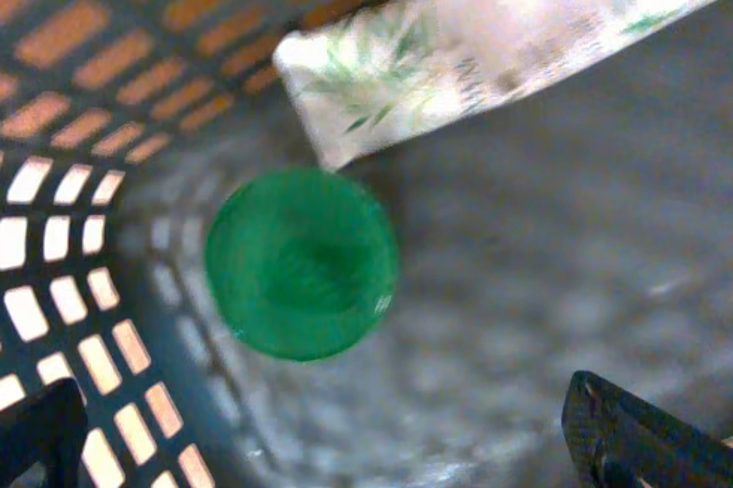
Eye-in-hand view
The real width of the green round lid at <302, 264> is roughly 6.3 cm.
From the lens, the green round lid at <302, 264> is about 16.1 cm away.
